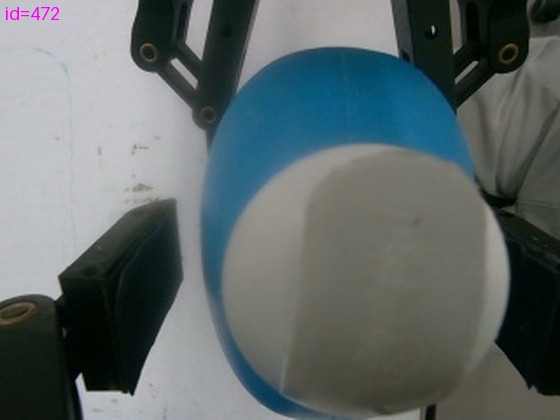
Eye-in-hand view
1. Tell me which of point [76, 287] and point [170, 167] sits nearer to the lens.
point [76, 287]
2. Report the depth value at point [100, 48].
around 12.4 inches
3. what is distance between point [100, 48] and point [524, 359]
around 13.8 inches
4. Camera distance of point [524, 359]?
around 3.7 inches
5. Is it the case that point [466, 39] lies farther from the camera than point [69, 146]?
no
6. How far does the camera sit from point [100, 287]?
around 3.2 inches
